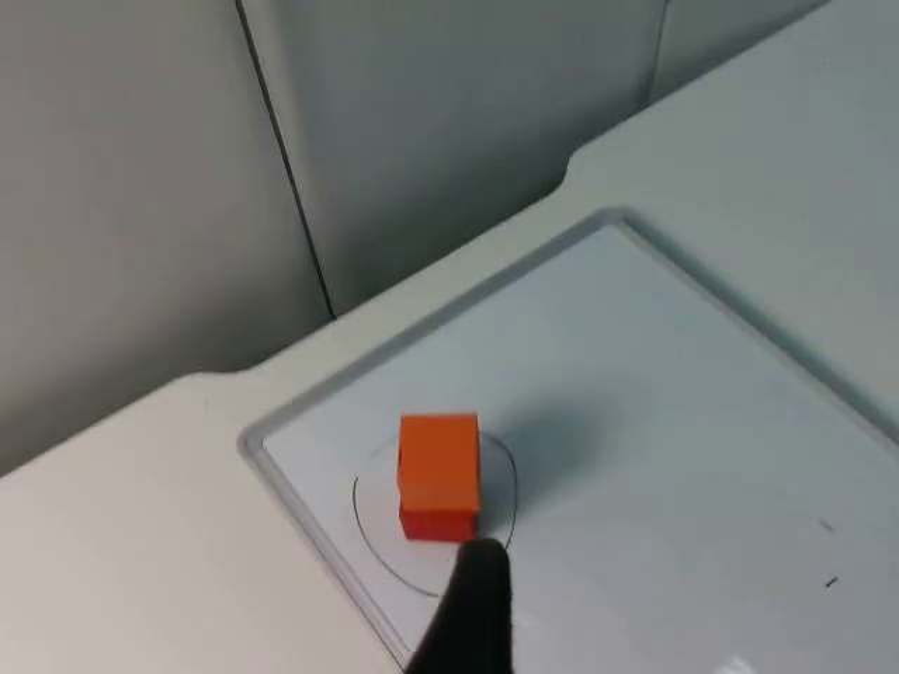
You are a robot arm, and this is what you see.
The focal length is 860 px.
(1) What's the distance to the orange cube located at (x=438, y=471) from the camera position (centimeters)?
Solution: 53.3 cm, roughly.
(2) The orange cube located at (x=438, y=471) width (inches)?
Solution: roughly 2.0 in
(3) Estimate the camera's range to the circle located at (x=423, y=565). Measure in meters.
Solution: Looks like 0.607 m.
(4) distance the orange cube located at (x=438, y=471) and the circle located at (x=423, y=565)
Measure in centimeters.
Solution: About 10.7 cm, straight-line.
